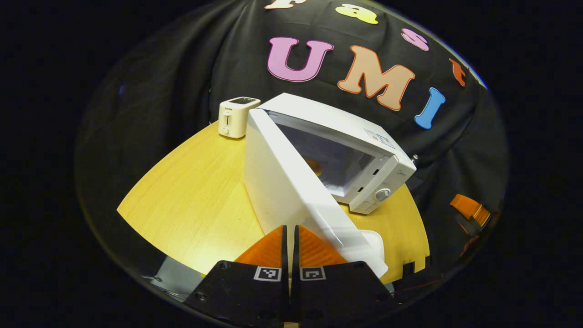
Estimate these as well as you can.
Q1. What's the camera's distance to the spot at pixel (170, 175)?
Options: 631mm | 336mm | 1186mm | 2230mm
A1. 336mm

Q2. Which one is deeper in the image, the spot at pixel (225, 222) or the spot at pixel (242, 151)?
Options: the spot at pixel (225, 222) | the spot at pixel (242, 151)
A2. the spot at pixel (242, 151)

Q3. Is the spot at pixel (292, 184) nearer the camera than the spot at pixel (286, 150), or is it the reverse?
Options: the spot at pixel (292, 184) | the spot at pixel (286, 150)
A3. the spot at pixel (292, 184)

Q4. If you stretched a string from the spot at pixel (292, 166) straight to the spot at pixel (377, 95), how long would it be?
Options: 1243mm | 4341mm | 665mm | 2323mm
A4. 665mm

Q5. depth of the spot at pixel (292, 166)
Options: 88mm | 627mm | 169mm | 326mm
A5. 169mm

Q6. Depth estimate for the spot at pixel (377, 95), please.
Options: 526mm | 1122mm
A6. 526mm

